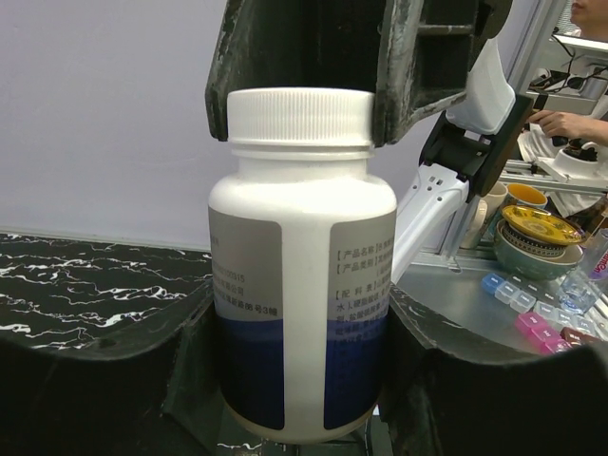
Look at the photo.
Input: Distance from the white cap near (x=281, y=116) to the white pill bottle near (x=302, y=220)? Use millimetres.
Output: 23 mm
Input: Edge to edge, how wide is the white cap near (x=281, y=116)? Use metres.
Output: 0.012 m
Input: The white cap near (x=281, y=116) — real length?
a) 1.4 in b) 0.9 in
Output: a)
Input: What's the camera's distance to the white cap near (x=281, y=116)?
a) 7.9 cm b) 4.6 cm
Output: a)
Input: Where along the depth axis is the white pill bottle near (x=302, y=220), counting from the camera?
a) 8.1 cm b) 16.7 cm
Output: a)
